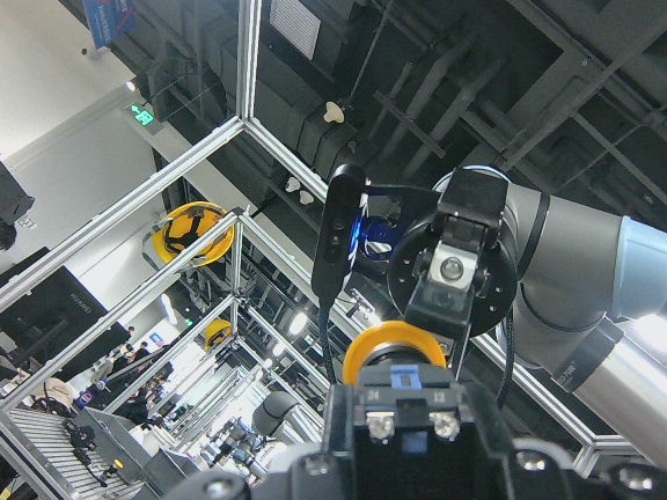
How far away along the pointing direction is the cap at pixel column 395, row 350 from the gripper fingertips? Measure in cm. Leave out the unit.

3.1

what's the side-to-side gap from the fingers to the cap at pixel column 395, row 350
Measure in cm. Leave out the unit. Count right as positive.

-0.2

